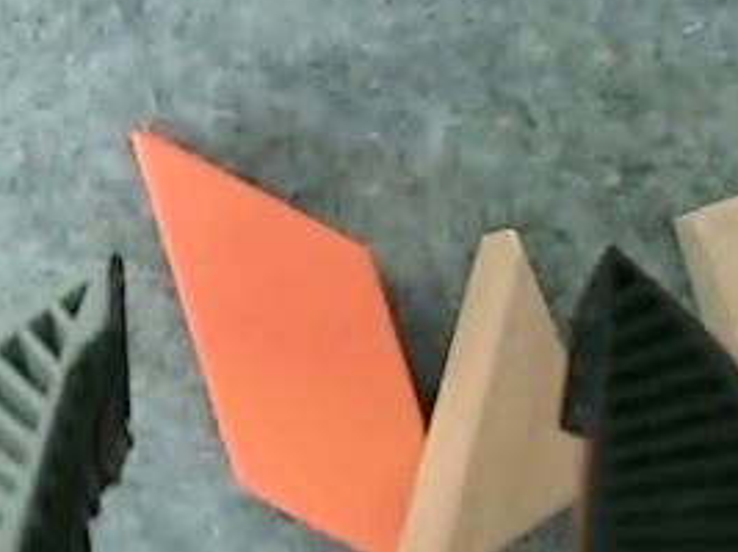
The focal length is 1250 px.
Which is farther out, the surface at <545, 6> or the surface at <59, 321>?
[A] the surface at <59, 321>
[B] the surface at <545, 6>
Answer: [B] the surface at <545, 6>
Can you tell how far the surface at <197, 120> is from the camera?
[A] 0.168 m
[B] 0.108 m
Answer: [A] 0.168 m
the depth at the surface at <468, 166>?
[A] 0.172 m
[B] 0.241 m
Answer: [A] 0.172 m
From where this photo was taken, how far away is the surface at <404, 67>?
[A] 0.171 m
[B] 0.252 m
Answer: [A] 0.171 m
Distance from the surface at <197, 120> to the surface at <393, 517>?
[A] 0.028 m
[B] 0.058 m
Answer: [B] 0.058 m
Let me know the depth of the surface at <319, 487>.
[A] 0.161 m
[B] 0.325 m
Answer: [A] 0.161 m
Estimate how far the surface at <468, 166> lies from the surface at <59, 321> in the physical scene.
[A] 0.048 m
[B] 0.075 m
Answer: [B] 0.075 m
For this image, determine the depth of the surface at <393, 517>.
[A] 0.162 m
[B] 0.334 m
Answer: [A] 0.162 m
